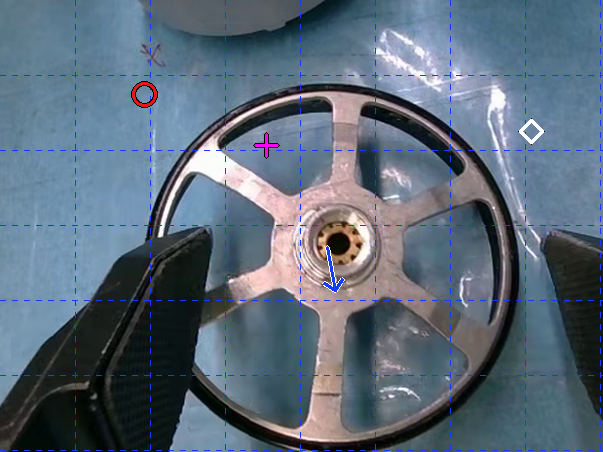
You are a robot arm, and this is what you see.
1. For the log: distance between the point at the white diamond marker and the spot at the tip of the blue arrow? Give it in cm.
7.0 centimetres.
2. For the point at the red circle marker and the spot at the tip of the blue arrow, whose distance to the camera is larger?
The point at the red circle marker.
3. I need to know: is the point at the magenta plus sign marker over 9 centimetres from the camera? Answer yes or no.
Yes.
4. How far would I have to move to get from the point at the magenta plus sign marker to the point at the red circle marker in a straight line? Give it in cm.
4.9 centimetres.
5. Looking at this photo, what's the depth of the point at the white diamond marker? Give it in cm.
12.5 centimetres.
